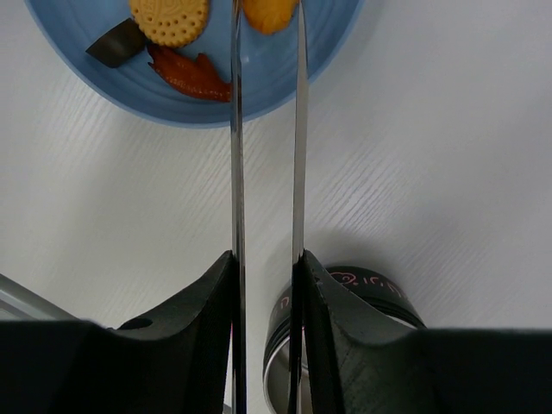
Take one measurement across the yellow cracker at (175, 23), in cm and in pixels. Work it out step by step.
Physical size ≈ 4.1 cm
Edges: (137, 23), (205, 23)
Apparent size = 205 - 137 = 68 px
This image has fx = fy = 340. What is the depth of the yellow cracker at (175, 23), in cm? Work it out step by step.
Distance from the camera = focal length · physical size / apparent size = 340 · 4.1 / 68 = 20.5 cm
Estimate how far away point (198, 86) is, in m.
0.205
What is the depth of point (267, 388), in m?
0.229
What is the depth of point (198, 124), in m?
0.206
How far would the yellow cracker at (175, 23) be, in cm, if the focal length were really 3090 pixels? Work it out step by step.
Distance from the camera = focal length · physical size / apparent size = 3090 · 4.1 / 68 = 186.3 cm
